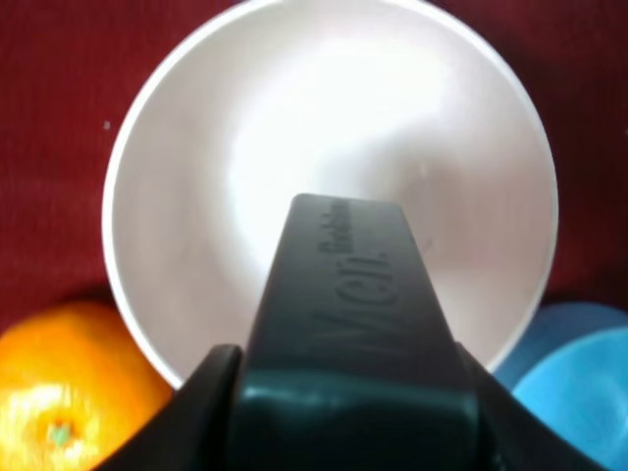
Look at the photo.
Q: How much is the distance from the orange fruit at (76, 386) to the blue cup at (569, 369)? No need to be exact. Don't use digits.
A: twenty-three centimetres
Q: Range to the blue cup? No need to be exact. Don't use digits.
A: thirty centimetres
